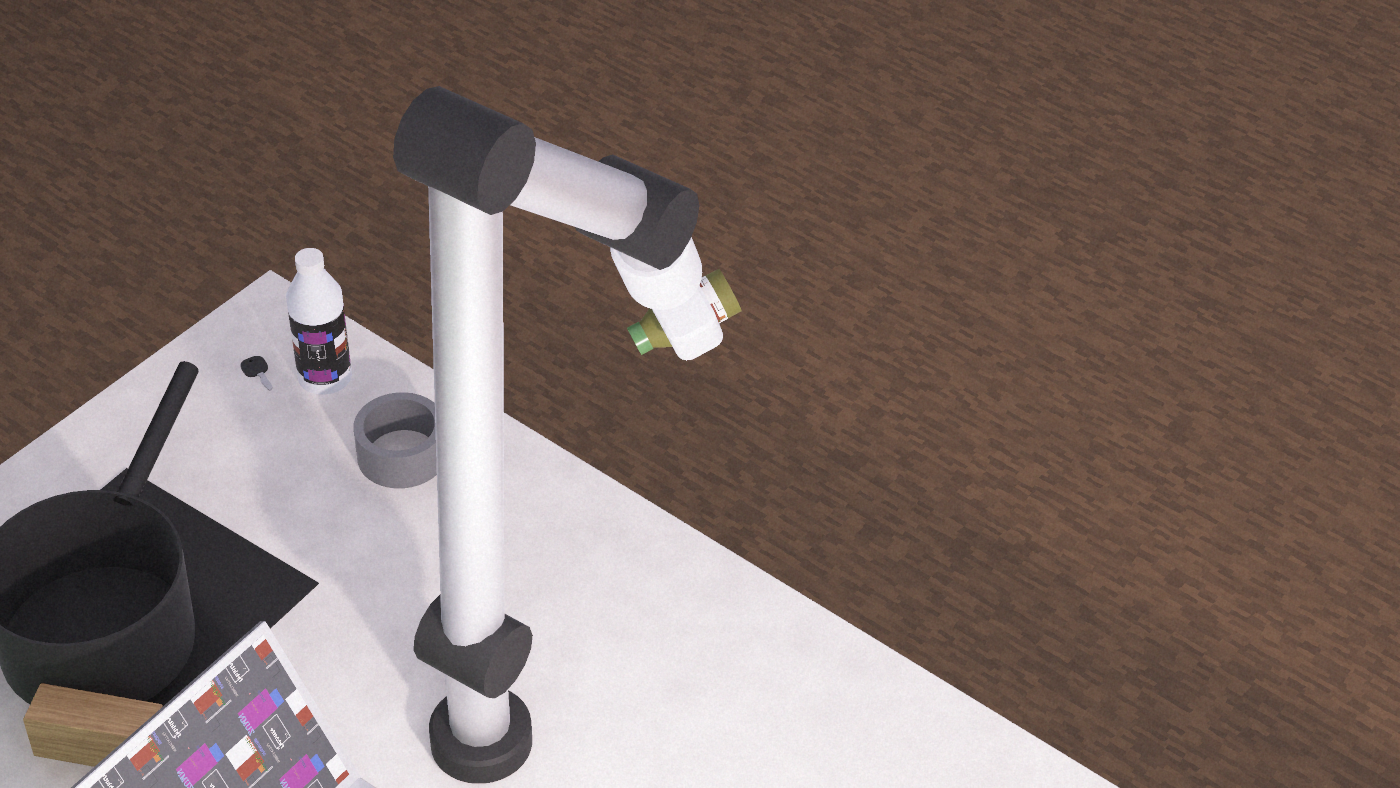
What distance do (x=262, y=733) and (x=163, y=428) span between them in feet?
1.278

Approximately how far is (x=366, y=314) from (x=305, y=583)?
1566 millimetres

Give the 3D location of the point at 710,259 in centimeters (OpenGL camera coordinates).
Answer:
(1.8, 22.7, -417.8)

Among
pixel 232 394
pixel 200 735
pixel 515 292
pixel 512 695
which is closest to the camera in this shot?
pixel 200 735

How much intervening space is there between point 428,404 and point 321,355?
0.136 m

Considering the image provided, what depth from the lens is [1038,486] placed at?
382.1cm

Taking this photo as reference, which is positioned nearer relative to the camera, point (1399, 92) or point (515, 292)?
point (515, 292)

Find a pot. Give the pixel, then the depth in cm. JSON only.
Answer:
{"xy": [99, 583], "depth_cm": 253.9}

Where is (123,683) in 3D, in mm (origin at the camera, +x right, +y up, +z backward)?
(-559, -281, -2402)

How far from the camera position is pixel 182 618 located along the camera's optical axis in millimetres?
2436

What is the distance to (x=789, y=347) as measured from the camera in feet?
13.222

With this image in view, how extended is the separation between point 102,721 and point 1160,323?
2.222 meters

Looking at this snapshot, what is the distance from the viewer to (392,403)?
8.773 feet

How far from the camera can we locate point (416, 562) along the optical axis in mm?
2572

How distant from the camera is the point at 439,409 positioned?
6.824 feet

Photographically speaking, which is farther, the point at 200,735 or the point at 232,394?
the point at 232,394

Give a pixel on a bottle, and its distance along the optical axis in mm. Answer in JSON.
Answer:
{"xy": [318, 326], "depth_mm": 2669}

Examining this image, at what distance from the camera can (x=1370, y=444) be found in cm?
389.2

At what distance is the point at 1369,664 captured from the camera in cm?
358.2
